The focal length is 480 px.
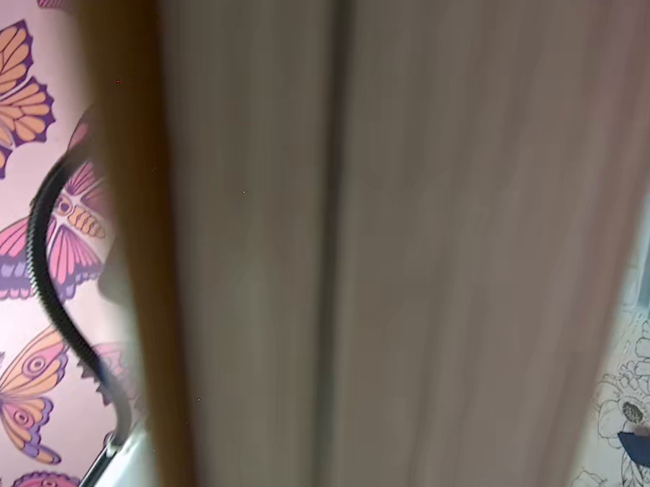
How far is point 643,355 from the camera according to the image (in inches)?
16.75

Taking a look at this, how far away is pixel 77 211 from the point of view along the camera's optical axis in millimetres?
712

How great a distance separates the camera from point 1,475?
757 millimetres

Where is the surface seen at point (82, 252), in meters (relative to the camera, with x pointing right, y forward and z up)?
(-0.338, 0.722, -0.010)

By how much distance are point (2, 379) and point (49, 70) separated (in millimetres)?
409

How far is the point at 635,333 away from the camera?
1.440ft

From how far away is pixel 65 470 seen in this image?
768mm

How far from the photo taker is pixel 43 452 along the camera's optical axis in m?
0.760

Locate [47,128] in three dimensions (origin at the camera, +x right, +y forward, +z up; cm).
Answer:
(-37.3, 69.2, 14.8)

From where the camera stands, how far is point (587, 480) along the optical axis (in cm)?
45.5

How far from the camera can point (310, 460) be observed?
0.150 ft

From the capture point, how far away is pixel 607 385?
0.459m

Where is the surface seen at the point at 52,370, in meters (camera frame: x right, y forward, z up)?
(-0.385, 0.743, -0.168)
